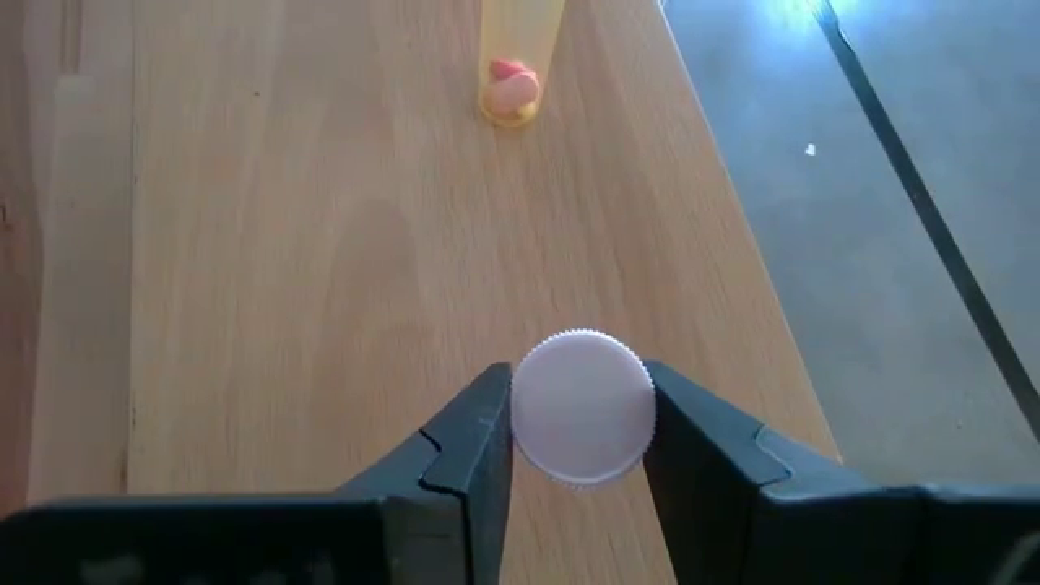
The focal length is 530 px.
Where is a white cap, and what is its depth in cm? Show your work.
Location: (584, 408)
Opposite edges: (583, 329), (583, 485)
Size in the image = 485 − 329 = 156 px
True size ≈ 2.7 cm
Distance = focal length × true size / size in the image = 530 × 2.7 / 156 = 9.2 cm
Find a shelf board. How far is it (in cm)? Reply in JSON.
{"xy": [327, 244], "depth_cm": 16.2}
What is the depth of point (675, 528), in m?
0.084
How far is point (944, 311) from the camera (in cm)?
135.0
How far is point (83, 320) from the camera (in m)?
0.282
